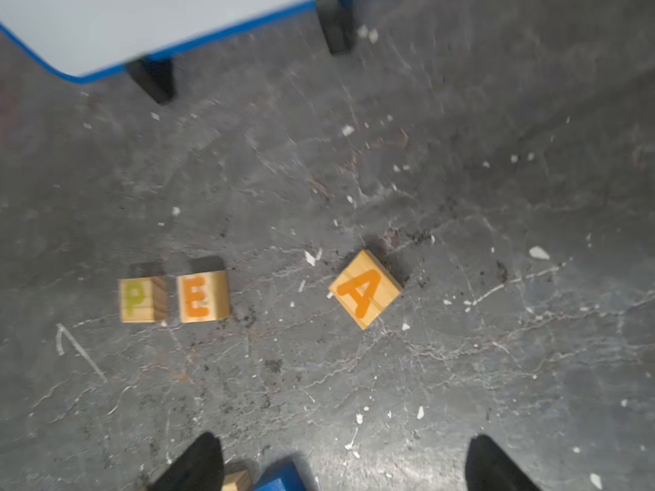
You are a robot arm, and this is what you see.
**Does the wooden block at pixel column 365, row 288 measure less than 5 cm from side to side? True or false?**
True.

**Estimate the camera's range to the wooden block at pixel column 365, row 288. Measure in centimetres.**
That's 19.0 cm.

